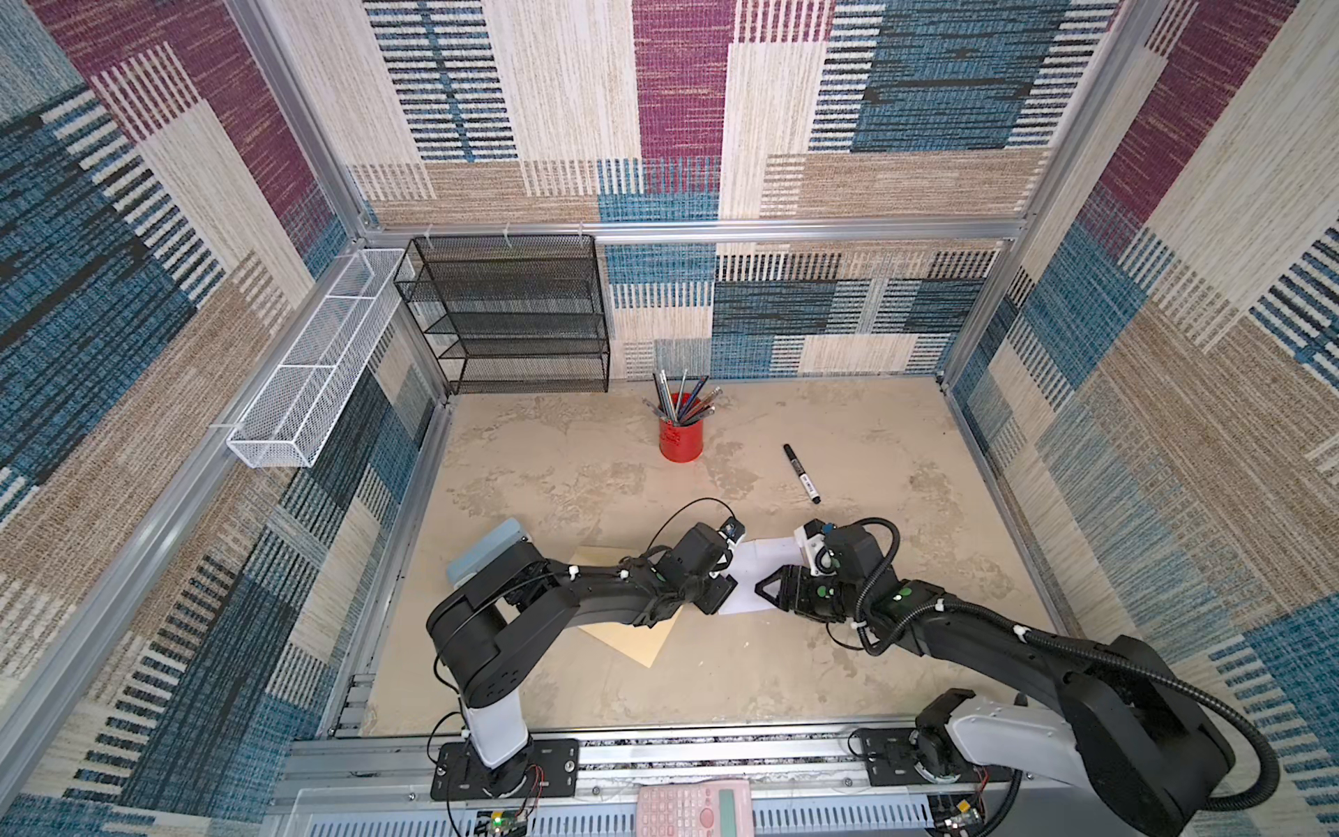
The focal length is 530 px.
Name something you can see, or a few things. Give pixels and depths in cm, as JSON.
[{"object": "red pen cup", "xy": [680, 441], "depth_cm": 103.6}, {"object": "black wire shelf rack", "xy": [497, 313], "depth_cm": 110.5}, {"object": "pink calculator", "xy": [689, 809], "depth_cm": 70.7}]
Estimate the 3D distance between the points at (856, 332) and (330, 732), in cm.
122.0
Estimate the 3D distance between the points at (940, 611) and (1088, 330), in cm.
56.3
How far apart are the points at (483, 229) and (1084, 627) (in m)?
1.227
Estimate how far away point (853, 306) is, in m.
1.123
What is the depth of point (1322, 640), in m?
0.548
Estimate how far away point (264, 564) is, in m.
0.730
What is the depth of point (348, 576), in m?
0.912
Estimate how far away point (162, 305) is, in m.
0.585
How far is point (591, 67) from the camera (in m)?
0.759
